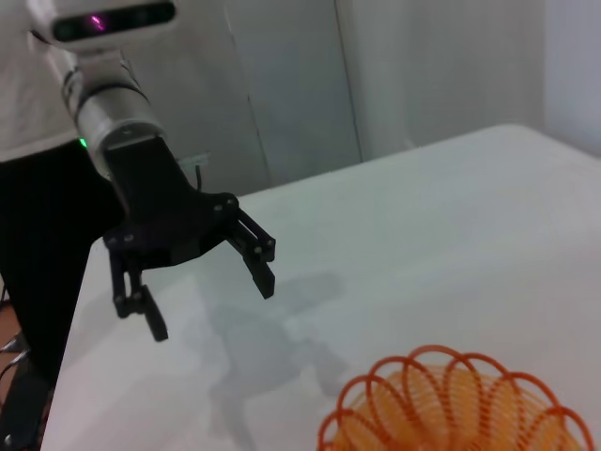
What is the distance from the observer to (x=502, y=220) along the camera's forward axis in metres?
0.583

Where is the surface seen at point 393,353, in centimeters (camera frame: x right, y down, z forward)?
(6.7, 9.7, 43.7)

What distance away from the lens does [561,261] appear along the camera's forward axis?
1.656 feet

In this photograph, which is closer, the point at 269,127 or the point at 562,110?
the point at 562,110

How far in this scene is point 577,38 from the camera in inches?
27.68

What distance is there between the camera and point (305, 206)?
69.0cm

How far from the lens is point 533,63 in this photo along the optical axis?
796mm

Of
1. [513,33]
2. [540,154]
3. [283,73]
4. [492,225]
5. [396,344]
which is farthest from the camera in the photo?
[283,73]

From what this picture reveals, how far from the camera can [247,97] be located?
154.7 cm

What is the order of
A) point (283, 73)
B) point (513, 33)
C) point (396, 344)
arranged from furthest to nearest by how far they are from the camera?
point (283, 73) → point (513, 33) → point (396, 344)

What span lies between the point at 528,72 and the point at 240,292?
53.9 centimetres

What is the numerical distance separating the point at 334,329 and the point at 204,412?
0.406 ft

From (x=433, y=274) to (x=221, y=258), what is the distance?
8.98 inches

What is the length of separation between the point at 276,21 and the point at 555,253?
116.1cm

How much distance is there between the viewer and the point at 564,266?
1.636ft

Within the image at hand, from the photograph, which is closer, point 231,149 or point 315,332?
point 315,332

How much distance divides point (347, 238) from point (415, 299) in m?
0.133

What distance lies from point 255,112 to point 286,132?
0.109 meters

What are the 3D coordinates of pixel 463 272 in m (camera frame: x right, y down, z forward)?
(0.141, 0.041, 0.515)

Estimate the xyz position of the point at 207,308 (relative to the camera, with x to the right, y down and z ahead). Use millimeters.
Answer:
(-94, 77, 534)

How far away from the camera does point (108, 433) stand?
417 mm

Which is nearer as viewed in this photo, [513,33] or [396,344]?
[396,344]

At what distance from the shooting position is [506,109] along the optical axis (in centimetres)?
88.5
